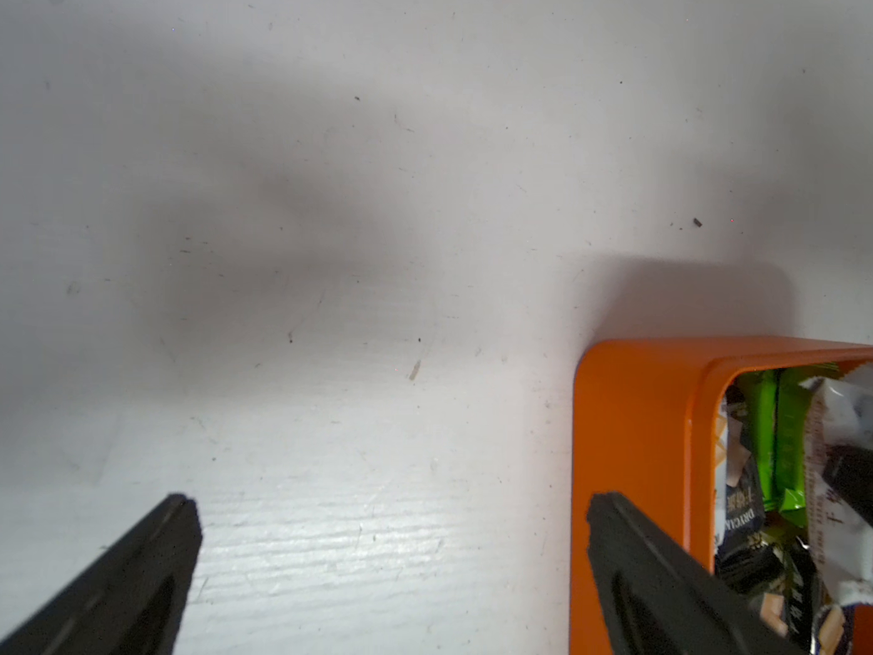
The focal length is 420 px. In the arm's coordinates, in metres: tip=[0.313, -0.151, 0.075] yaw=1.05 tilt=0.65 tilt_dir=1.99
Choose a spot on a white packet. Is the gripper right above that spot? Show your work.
White packet: at (860, 565)
Going straight down, the gripper lands at: (325, 427)
Gap right in the image ≈ 0.168 m
Gap up in the image ≈ -0.043 m
Image right, in the arm's axes = (cos(yaw), sin(yaw)) = (cos(1.05), sin(1.05)) = (0.498, 0.867)
Image up, in the arm's axes = (-sin(yaw), cos(yaw)) = (-0.867, 0.498)
Move = gap right × image right + gap up × image up = 0.168 × (0.498, 0.867) + (-0.043) × (-0.867, 0.498) = (0.121, 0.124) m
Target = tip + move = (0.313, -0.151) + (0.121, 0.124) = (0.434, -0.027) m
Distance to move = √(0.121² + 0.124²) = 0.173 m
Lined up (within 0.02 m)? 0.173 ≥ 0.02, so no
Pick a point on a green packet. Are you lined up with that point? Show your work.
Green packet: at (760, 384)
Going straight down, the gripper lands at: (325, 427)
Gap right in the image ≈ 0.223 m
Gap up in the image ≈ 0.000 m
Image right, in the arm's axes = (cos(yaw), sin(yaw)) = (cos(1.05), sin(1.05)) = (0.498, 0.867)
Image up, in the arm's axes = (-sin(yaw), cos(yaw)) = (-0.867, 0.498)
Move = gap right × image right + gap up × image up = 0.223 × (0.498, 0.867) + 0.000 × (-0.867, 0.498) = (0.111, 0.193) m
Target = tip + move = (0.313, -0.151) + (0.111, 0.193) = (0.424, 0.042) m
Distance to move = √(0.111² + 0.193²) = 0.223 m
Lined up (within 0.02 m)? 0.223 ≥ 0.02, so no
